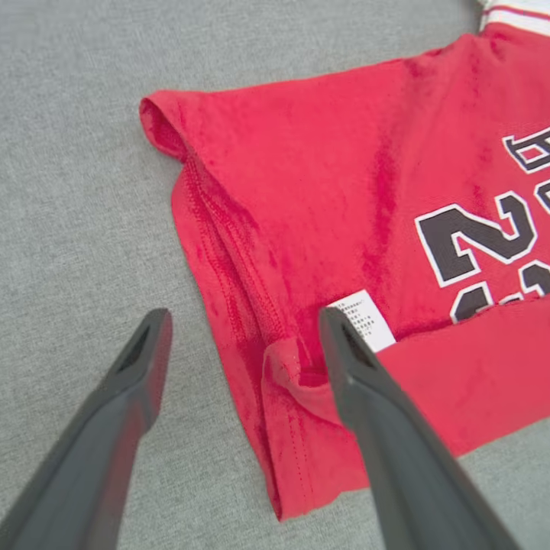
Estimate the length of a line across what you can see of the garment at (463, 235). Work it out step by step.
True span ~ 23.0 cm
Edges: (405, 58), (525, 425)
Span in pixels = sqrt((525 - 405)**2 + (425 - 58)**2) = 386 px
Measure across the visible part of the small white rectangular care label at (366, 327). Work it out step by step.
True span ~ 3.1 cm
Edges: (347, 296), (380, 349)
Span in pixels = sqrt((380 - 347)**2 + (349 - 296)**2) = 62 px
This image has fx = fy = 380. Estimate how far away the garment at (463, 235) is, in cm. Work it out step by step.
Depth = focal length * true span / span in pixels = 380 * 23.0 / 386 = 22.6 cm
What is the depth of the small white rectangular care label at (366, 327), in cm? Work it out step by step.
Depth = focal length * true span / span in pixels = 380 * 3.1 / 62 = 19.0 cm
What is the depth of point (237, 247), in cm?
19.3
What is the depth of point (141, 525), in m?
0.181
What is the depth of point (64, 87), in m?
0.211
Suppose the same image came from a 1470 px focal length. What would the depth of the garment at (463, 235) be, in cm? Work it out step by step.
Depth = focal length * true span / span in pixels = 1470 * 23.0 / 386 = 87.6 cm
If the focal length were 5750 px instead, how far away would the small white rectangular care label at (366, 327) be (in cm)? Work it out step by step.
Depth = focal length * true span / span in pixels = 5750 * 3.1 / 62 = 287.5 cm
